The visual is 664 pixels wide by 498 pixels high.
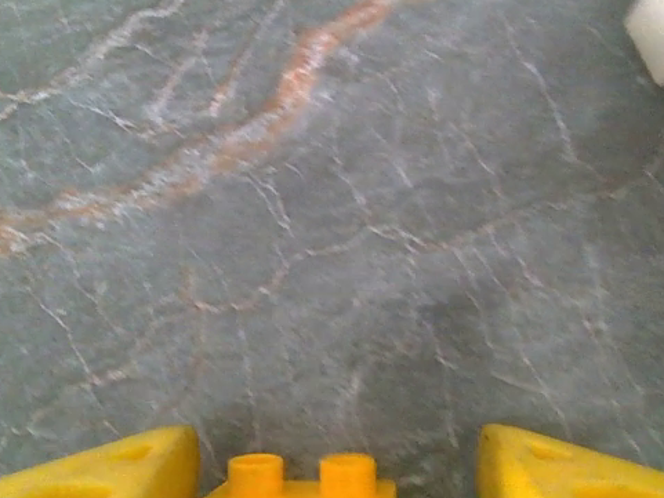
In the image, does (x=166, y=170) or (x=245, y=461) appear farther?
(x=166, y=170)

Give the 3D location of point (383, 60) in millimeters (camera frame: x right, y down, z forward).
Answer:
(10, -39, 110)

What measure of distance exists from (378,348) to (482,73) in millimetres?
58

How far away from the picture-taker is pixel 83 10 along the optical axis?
12.4 cm

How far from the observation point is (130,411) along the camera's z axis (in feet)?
0.349

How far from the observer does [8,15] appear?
127mm

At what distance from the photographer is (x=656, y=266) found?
0.313 ft

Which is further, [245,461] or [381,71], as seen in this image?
[381,71]

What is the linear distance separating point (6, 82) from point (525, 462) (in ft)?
0.435

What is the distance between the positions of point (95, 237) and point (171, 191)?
0.019m

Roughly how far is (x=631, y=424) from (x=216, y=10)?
0.116 m

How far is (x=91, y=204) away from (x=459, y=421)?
86 mm

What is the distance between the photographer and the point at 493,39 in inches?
4.23

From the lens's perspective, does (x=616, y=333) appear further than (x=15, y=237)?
No

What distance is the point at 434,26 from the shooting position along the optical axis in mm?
110

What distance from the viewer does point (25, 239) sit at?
0.116m

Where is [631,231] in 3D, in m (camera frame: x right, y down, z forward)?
(0.055, -0.003, 0.097)

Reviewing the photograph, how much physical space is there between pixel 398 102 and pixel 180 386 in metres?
0.071

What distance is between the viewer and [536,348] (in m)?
0.096

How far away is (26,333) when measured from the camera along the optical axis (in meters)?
0.113

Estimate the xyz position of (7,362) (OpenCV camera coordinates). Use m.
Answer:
(-0.068, 0.024, 0.112)
